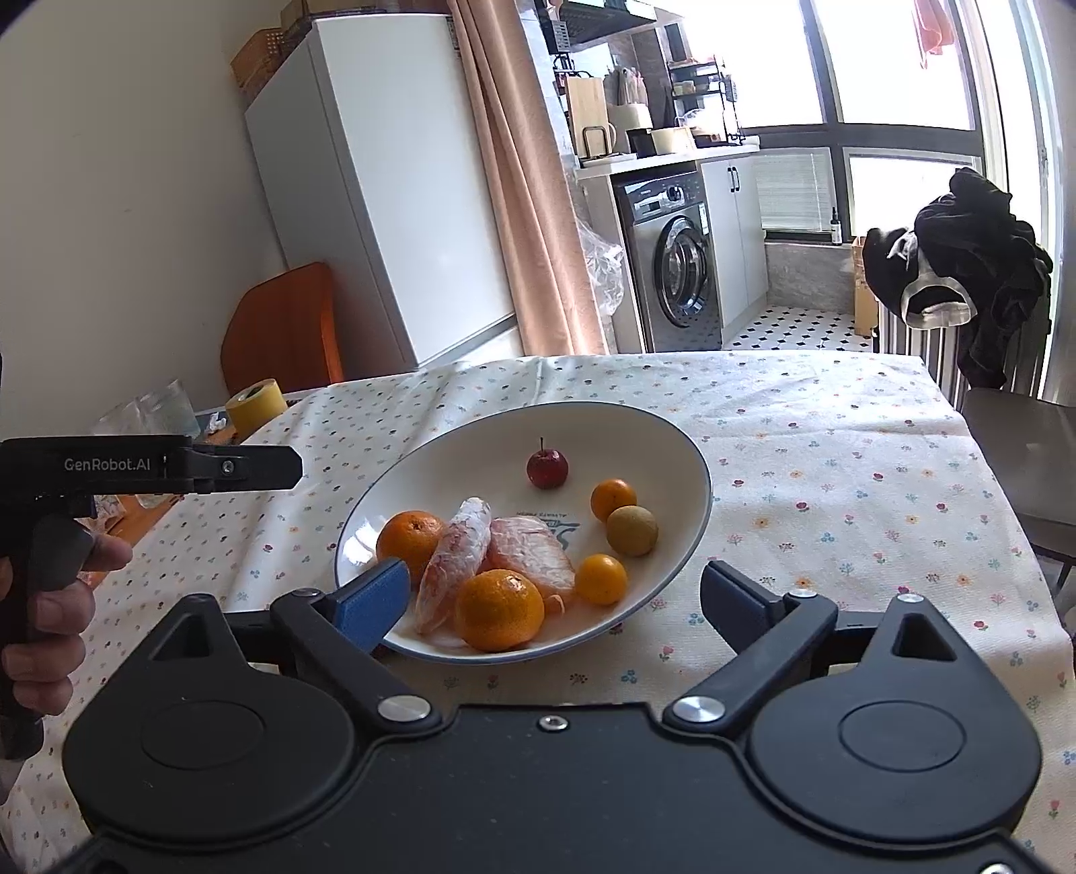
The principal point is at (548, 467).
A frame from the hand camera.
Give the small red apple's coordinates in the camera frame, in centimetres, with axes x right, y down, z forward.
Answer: [-0.4, 1.6, 32.1]
